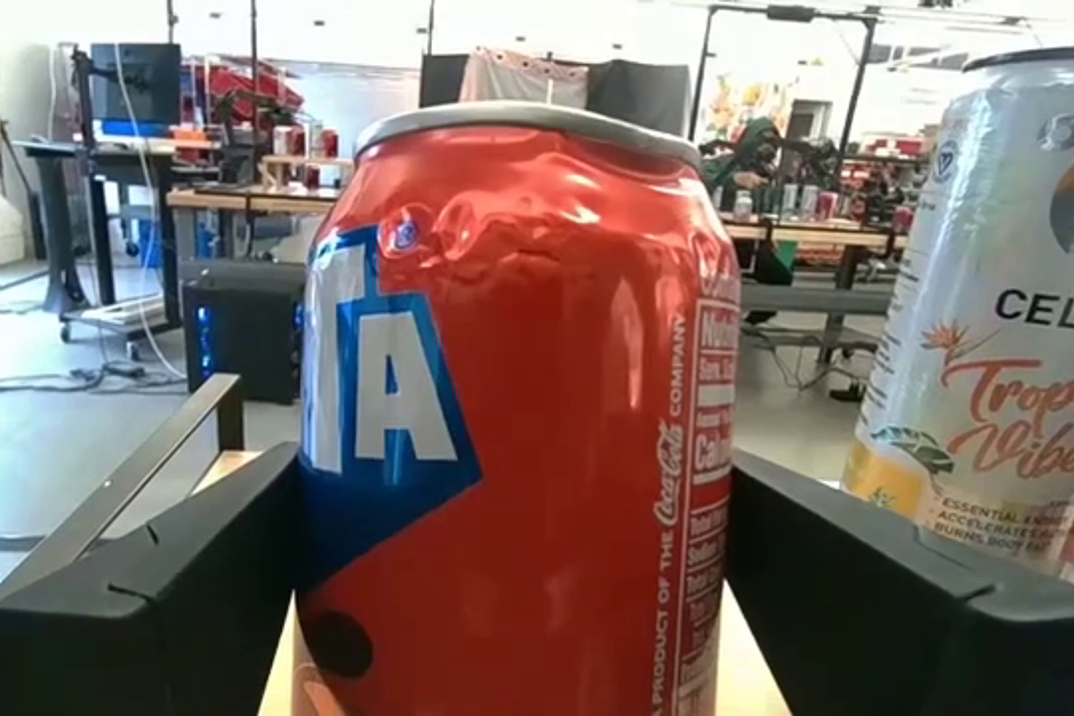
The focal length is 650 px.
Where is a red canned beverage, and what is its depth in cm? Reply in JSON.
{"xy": [524, 279], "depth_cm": 7.2}
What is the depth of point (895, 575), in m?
0.066
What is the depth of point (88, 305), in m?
3.571
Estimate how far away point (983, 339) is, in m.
0.161
